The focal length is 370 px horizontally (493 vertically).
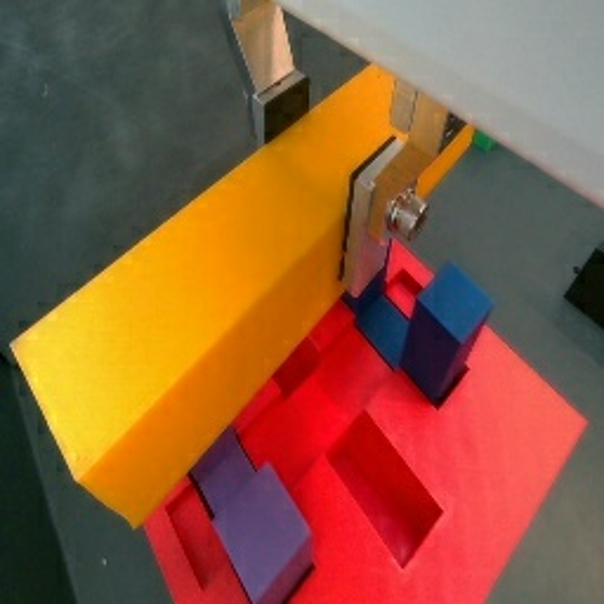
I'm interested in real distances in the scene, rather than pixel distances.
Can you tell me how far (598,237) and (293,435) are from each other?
34.2cm

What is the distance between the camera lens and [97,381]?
0.285 ft

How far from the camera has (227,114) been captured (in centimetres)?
38.4

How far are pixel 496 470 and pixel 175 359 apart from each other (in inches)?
7.85

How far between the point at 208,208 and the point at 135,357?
0.04m

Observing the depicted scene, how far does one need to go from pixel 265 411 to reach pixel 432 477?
0.10 m

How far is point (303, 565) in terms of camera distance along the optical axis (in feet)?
0.58

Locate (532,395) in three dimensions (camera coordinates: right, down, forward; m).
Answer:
(0.150, 0.043, 0.232)

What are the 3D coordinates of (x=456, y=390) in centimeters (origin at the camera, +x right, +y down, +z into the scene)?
(10.3, 4.1, 23.5)

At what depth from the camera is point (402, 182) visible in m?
0.10

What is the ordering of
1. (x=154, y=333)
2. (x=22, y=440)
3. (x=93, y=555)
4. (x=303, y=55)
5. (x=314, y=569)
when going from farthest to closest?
(x=303, y=55)
(x=22, y=440)
(x=93, y=555)
(x=314, y=569)
(x=154, y=333)

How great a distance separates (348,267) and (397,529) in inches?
6.86

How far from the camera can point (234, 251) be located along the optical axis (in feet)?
0.35

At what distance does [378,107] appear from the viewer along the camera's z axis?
0.462 ft

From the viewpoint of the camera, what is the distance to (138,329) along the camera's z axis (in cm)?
9.4

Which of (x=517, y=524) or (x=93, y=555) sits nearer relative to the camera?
(x=517, y=524)

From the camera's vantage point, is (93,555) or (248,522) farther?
(93,555)

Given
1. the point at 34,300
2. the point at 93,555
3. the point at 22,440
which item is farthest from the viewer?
the point at 34,300

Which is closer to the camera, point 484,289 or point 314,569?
point 314,569

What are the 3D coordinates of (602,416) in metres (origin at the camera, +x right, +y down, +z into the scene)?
(0.233, 0.064, 0.278)

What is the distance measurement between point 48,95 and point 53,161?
0.04 meters

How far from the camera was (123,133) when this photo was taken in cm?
34.2

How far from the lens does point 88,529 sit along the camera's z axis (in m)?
0.26
